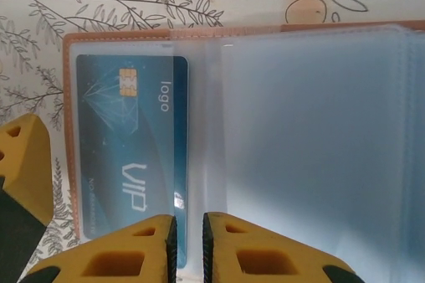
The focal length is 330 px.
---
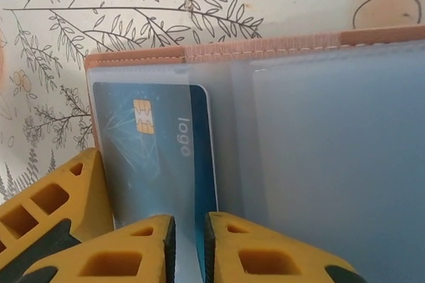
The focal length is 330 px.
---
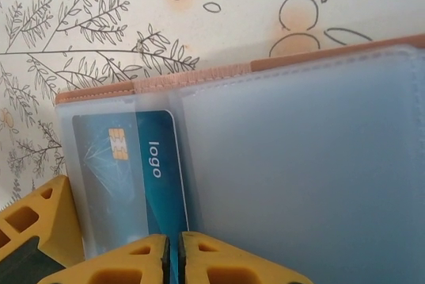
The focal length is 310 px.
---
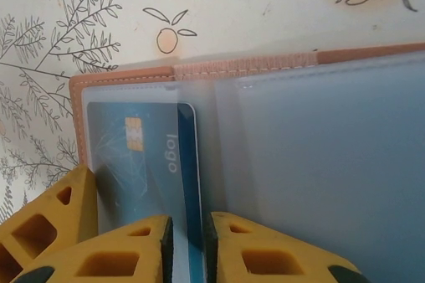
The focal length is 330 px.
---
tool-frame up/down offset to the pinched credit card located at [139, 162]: up 0.8 cm
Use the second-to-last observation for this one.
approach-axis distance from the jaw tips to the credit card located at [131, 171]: 2.1 cm
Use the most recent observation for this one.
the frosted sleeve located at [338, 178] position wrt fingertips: right 3.5 cm, up 2.4 cm, back 0.7 cm
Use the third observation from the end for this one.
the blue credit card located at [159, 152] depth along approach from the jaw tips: 1.9 cm
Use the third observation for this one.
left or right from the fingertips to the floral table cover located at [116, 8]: left
